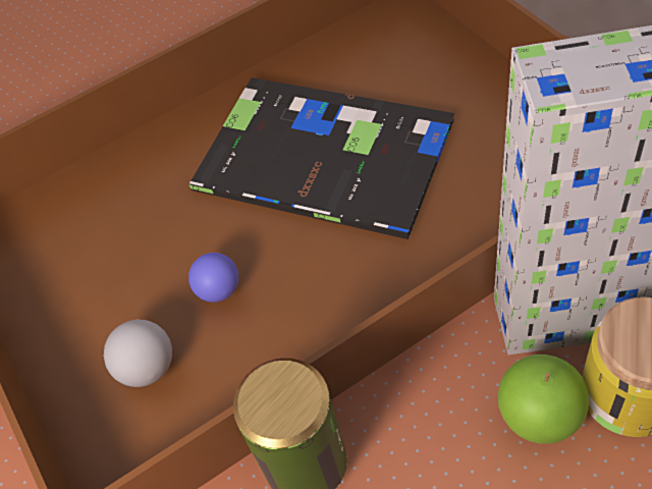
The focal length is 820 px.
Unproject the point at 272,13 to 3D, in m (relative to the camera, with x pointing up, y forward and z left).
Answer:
(0.252, 0.896, 0.058)

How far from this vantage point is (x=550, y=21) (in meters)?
1.155

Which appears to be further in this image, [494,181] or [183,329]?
[494,181]

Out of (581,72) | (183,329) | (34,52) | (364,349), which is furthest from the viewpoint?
(34,52)

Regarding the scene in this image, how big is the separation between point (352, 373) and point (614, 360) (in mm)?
207

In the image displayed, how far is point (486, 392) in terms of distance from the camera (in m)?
0.668

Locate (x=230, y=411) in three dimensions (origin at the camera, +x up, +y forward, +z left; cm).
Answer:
(-12.3, 60.5, 7.0)

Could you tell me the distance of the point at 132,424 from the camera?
68.9 centimetres

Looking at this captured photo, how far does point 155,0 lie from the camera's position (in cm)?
103.0

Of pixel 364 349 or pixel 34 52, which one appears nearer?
pixel 364 349

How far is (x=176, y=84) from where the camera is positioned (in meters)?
0.886

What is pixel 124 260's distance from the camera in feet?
2.597

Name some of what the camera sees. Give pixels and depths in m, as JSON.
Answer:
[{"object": "book", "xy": [326, 156], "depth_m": 0.823}, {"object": "can", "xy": [290, 425], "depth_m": 0.542}, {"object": "ball", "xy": [138, 352], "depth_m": 0.668}]

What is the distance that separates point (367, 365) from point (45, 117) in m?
0.414

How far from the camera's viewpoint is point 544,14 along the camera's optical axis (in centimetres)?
115.4

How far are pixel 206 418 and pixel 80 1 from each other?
622 mm

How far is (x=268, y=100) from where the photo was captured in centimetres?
88.1

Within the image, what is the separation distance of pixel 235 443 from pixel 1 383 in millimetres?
192
